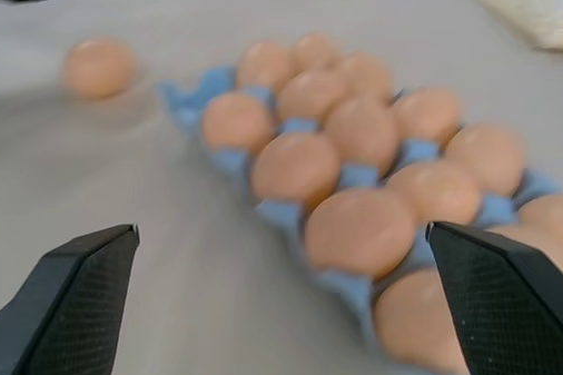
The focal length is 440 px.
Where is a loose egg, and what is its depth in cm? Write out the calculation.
Pixel: (99, 67)
Endpoints: (100, 38), (100, 100)
Apparent size = 100 − 38 = 62 px
Real size ≈ 4.3 cm
Depth = focal length × real size ÷ apparent size = 440 × 4.3 ÷ 62 = 30.5 cm
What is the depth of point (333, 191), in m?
0.211
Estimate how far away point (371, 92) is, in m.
0.284
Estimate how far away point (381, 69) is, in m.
0.291
